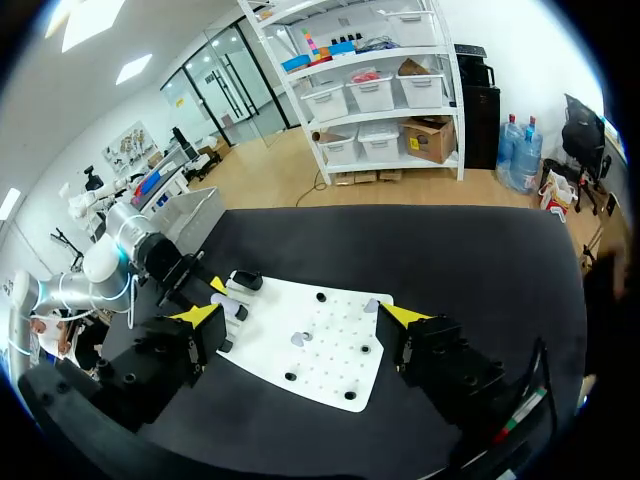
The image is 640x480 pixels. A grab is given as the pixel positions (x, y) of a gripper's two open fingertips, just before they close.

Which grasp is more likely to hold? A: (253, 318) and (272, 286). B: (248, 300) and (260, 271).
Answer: B

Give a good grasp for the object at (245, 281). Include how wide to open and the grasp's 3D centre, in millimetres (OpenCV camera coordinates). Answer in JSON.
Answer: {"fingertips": [[247, 301], [264, 271]], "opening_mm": 62, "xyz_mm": [-88, 91, 349]}

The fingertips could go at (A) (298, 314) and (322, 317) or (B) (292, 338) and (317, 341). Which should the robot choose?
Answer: B

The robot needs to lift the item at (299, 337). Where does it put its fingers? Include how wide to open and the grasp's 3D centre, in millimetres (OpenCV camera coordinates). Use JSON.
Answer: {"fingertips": [[294, 331], [315, 354]], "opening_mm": 47, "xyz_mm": [-4, 142, 249]}

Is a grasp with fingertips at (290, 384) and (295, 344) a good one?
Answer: No

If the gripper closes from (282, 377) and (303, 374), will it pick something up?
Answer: Yes

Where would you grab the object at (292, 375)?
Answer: [[292, 388], [293, 366]]

